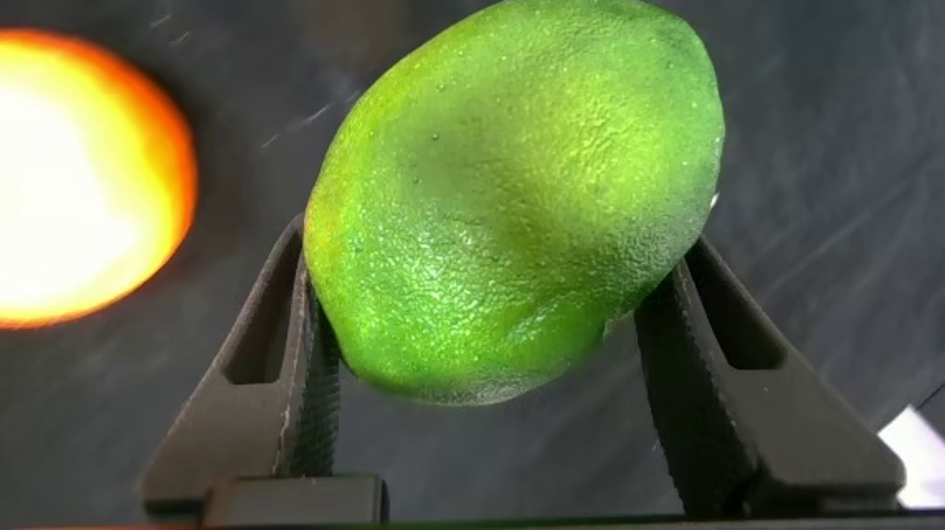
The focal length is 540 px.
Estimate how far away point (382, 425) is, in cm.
21.7
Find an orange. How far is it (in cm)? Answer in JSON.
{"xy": [38, 175], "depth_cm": 12.2}
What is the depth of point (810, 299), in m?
0.280
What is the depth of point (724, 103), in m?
0.239
